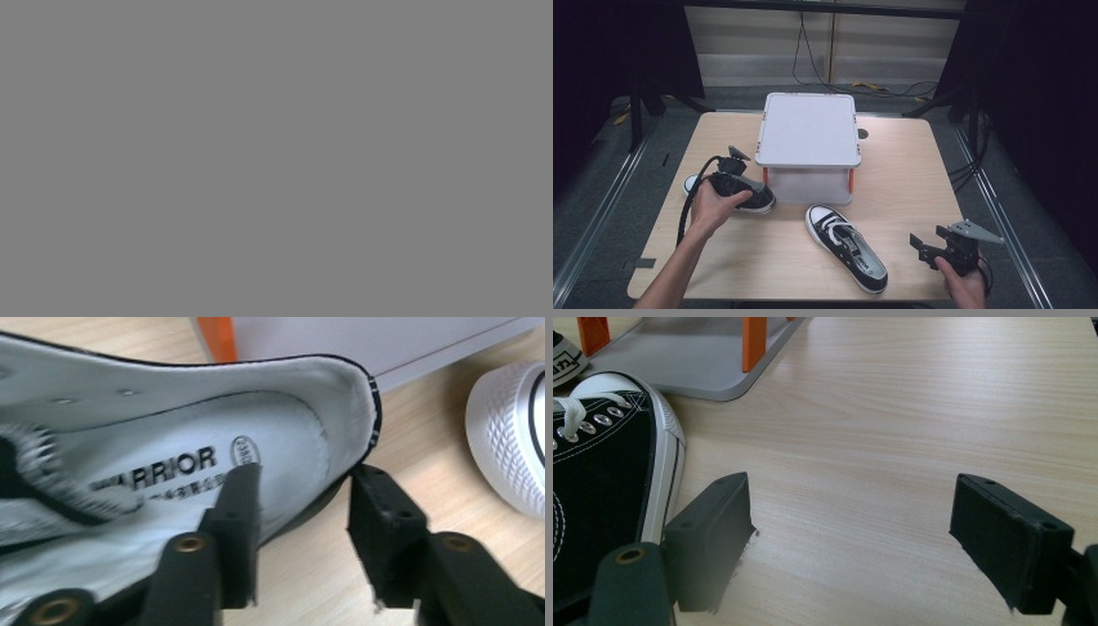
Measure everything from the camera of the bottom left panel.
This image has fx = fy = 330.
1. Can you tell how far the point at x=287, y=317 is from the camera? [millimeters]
179 millimeters
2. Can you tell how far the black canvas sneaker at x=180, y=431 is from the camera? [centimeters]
13.1 centimeters
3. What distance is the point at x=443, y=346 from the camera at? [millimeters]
204 millimeters
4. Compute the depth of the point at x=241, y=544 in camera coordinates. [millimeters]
73 millimeters
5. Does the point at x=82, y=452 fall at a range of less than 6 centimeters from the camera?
Nope
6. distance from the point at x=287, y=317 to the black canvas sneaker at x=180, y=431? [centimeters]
9.5 centimeters
